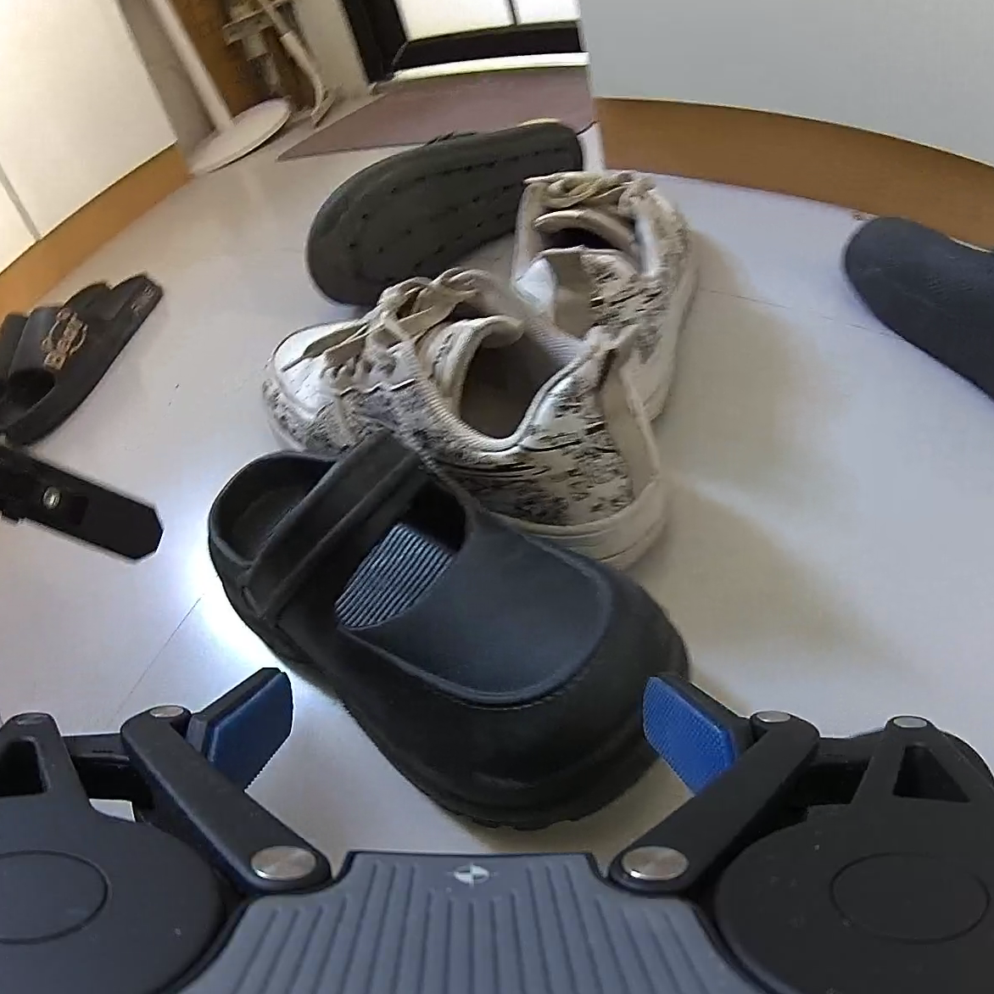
the dark shoe at 491,658 width, estimated: 0.101 m
the black slide sandal at 48,355 distance from lens: 0.531 m
the patterned white sneaker at 562,405 ↔ the dark shoe at 491,658 distance: 0.102 m
the dark shoe at 491,658 observed depth: 0.212 m
